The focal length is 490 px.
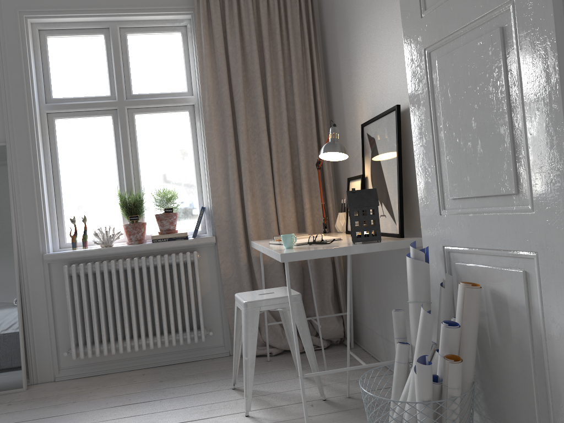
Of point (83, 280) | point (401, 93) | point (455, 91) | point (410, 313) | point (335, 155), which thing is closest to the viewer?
point (455, 91)

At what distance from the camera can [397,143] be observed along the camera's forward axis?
7.37ft

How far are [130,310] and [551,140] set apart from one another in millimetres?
2741

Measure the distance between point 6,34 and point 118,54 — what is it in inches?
26.8

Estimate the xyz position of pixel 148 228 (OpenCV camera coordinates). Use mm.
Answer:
(-928, 132, 3394)

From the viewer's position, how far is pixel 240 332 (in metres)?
2.69

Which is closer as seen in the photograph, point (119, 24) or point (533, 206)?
point (533, 206)

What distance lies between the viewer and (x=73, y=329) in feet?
10.1

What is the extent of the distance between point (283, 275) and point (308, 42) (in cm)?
160

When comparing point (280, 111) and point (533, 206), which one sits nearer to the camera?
point (533, 206)

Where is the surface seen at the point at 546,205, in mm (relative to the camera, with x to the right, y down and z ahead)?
(722, -13, 1336)

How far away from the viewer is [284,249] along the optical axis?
7.29 ft

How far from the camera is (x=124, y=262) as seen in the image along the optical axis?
3.16 meters

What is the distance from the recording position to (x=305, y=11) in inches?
135

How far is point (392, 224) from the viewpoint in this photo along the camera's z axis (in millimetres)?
2352

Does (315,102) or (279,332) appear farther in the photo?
(315,102)

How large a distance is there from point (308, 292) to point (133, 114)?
1.72 meters

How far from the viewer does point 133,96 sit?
133 inches

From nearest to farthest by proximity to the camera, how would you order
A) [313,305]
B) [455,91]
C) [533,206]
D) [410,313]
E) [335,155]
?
[533,206], [455,91], [410,313], [335,155], [313,305]

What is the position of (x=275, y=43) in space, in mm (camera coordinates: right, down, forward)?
(-43, -1142, 3349)

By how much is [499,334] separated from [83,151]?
282 cm

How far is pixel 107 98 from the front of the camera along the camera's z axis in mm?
3336

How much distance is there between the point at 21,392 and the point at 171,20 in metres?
2.59
